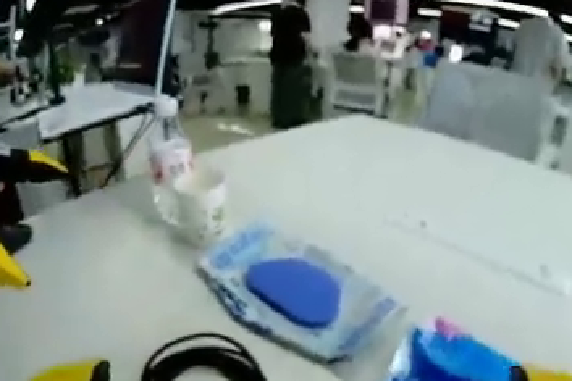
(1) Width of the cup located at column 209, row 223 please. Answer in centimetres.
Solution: 6.0 centimeters
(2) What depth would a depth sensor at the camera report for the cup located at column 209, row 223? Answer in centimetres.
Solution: 41.0 centimeters
